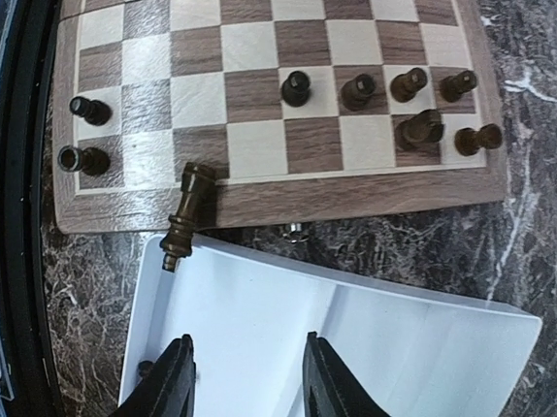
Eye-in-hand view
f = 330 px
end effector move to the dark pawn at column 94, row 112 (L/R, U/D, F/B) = 86 mm left; 51 mm up; 107 mm forward
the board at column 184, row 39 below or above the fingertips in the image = above
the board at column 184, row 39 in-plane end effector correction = 38 mm left; 87 mm up
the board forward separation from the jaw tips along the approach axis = 135 mm
